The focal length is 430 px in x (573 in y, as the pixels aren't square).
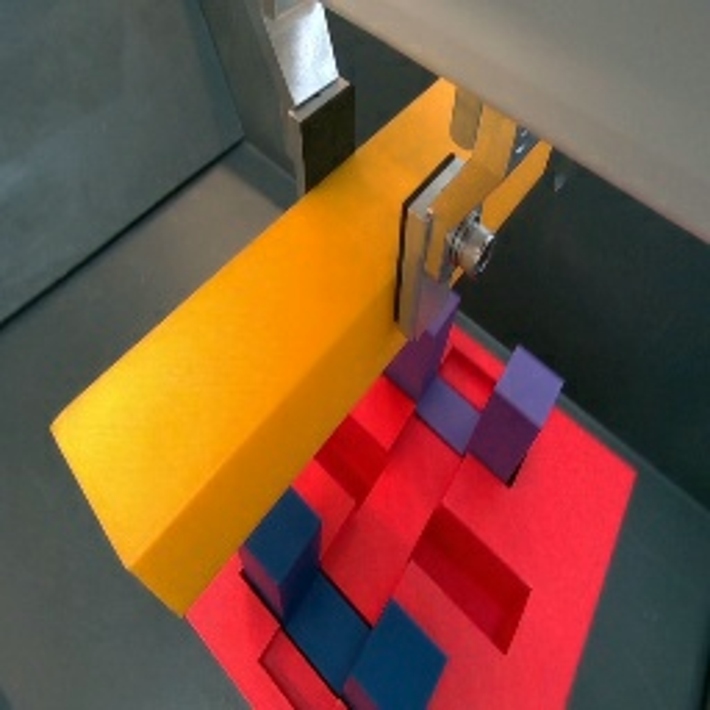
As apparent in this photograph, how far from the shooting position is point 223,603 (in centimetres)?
23.4

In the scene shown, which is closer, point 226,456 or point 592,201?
point 226,456

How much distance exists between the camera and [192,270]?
408mm

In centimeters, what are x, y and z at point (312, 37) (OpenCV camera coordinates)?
(-1.0, -6.8, 12.2)

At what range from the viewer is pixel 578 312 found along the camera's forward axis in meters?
0.340

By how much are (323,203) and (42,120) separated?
0.380m

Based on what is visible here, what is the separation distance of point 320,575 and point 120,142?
0.366 metres

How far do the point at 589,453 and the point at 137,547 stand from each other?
289 millimetres

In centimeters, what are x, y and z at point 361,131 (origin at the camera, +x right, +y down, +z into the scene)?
(1.5, -16.7, 43.1)

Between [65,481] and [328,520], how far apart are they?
201 millimetres

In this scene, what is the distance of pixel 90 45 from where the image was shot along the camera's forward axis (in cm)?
40.3

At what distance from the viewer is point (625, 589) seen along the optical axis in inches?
12.05

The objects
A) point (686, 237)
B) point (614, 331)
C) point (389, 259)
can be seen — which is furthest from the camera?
point (614, 331)

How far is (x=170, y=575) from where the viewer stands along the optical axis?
96mm

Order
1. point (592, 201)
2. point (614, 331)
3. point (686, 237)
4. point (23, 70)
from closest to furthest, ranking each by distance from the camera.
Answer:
point (686, 237), point (592, 201), point (614, 331), point (23, 70)

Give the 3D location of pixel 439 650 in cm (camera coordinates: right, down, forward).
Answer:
(3.9, 9.4, 18.2)

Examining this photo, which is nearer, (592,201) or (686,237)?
(686,237)

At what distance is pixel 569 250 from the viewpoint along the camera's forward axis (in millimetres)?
326

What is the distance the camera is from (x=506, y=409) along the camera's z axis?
243 mm

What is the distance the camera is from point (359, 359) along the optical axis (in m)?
0.127

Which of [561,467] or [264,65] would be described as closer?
[561,467]

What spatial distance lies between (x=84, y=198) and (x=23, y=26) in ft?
0.370

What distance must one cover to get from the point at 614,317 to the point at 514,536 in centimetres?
15.7
